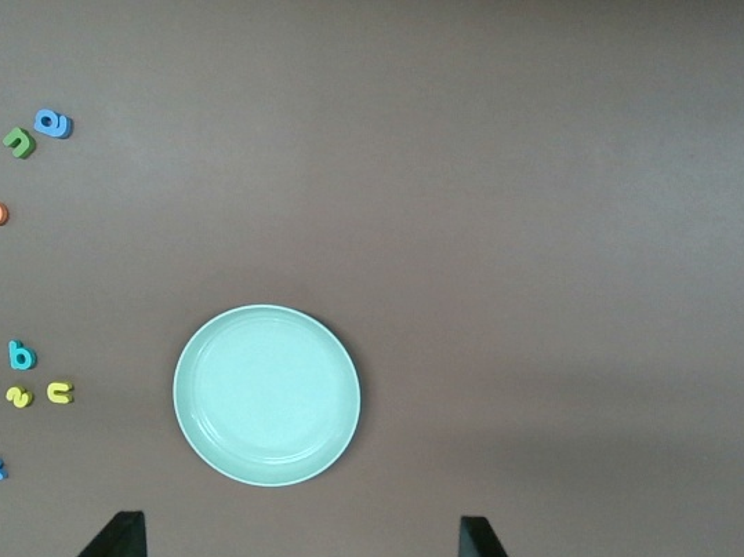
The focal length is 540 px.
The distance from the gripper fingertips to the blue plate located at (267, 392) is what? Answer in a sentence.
The separation between the fingertips and the blue plate located at (267, 392) measures 42.3 cm.
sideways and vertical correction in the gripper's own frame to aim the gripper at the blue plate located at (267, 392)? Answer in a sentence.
The sideways and vertical offset from the gripper's axis to the blue plate located at (267, 392) is 6.8 cm left and 5.3 cm down.
